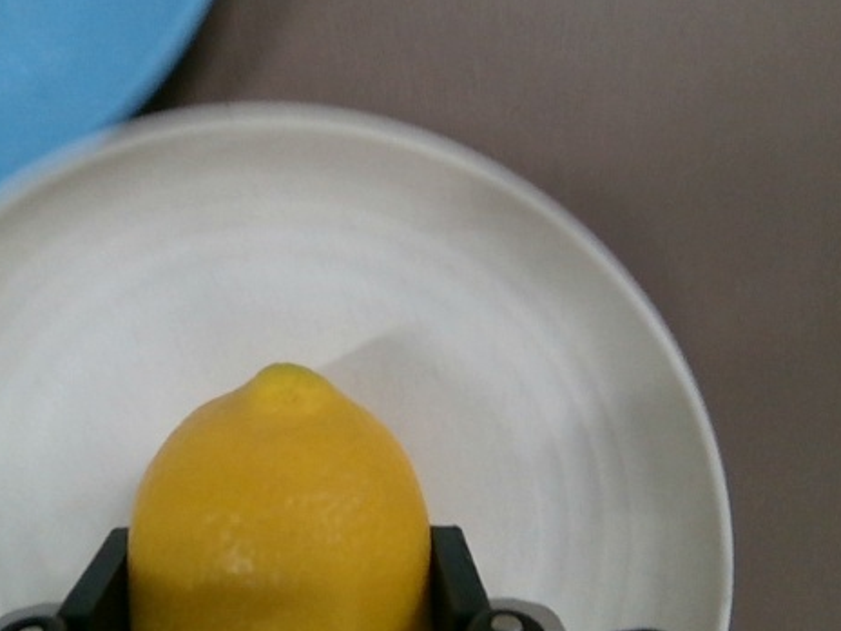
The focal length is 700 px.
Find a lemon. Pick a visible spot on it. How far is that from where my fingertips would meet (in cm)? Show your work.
Where the fingertips would meet: pixel (286, 555), depth ≈ 16.4 cm
Lemon: pixel (280, 548), depth ≈ 12.1 cm
Ahead = object depth - fingertip depth = 12.1 - 16.4 = -4.3 cm
Right of the fingertips ≈ 0.2 cm
Down from the fingertips ≈ -1.7 cm
Distance = sqrt(ahead^2 + right^2 + down^2) = sqrt((-4.3)^2 + 0.2^2 + (-1.7)^2) = 4.6 cm
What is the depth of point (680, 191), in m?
0.19
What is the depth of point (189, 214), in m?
0.18
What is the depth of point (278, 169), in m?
0.17
